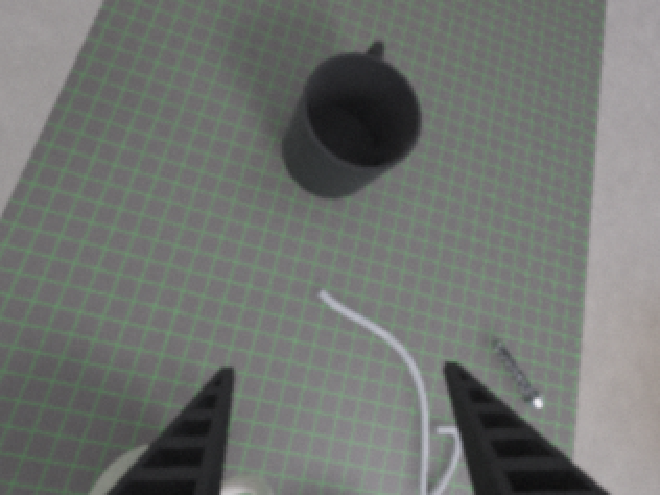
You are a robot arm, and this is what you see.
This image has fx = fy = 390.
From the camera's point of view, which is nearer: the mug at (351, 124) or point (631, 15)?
mug at (351, 124)
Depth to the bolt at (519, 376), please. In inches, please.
14.4
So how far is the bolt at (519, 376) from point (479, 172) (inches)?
7.5
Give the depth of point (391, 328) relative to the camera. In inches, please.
13.8
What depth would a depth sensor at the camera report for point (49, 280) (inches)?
11.0
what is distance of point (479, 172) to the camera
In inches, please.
15.4
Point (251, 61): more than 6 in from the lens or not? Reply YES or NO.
YES
